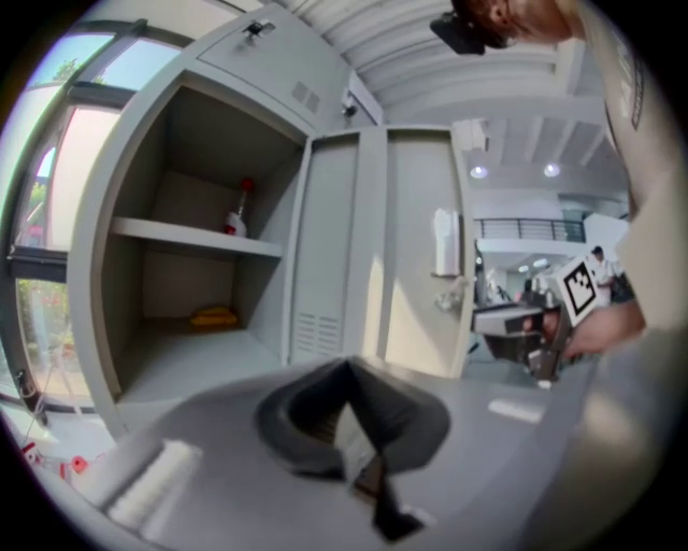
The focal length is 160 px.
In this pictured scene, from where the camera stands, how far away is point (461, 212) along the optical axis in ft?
0.586

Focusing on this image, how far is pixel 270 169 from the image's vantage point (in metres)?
0.355

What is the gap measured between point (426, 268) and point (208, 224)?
1.912ft

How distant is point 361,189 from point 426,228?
0.104 m

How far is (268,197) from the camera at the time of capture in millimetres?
356

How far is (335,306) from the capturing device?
22.1cm

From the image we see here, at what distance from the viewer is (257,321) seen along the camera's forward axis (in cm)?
34.1

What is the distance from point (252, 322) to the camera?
0.362 m

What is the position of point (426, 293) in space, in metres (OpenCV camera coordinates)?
(0.104, 0.023, 0.193)

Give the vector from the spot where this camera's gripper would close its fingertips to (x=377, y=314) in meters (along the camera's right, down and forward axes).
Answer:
(0.033, -0.004, 0.085)

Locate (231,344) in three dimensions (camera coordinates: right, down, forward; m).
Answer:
(-0.244, 0.150, 0.291)

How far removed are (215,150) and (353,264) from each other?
40.5 centimetres

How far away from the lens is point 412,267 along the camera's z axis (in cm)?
20.2

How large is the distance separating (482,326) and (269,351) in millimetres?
365

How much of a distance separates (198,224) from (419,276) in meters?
0.587

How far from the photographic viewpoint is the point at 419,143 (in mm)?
202

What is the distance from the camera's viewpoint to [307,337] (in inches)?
9.31

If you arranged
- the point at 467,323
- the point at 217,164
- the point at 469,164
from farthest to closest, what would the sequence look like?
the point at 469,164
the point at 217,164
the point at 467,323

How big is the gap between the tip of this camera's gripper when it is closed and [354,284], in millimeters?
106

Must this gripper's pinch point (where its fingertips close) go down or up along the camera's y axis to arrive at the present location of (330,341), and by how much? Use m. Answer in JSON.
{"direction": "down", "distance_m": 0.042}

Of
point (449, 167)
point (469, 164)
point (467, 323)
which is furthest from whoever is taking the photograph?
point (469, 164)

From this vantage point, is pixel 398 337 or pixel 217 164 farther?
pixel 217 164

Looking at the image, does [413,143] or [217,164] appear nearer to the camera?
[413,143]

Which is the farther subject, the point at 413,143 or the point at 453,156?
the point at 413,143

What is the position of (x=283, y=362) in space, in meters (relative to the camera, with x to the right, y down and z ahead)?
(-0.100, 0.140, 0.233)

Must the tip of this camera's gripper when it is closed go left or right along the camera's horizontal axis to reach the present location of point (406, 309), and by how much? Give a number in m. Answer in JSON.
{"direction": "right", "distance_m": 0.073}

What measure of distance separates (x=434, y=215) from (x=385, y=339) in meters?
0.179
